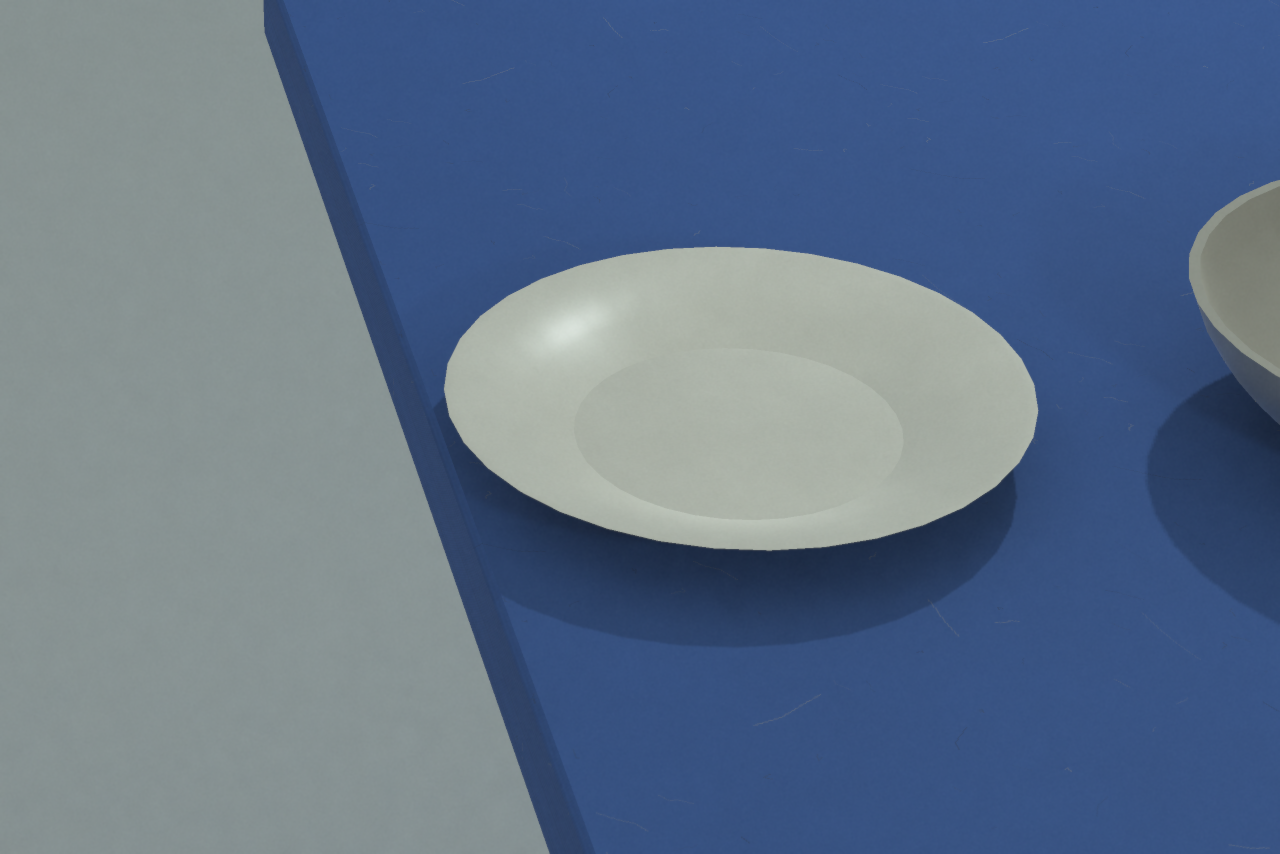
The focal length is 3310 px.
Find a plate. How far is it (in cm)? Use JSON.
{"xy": [741, 398], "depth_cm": 88.2}
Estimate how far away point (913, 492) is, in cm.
83.1
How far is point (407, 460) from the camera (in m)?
2.047
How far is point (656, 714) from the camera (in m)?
0.767
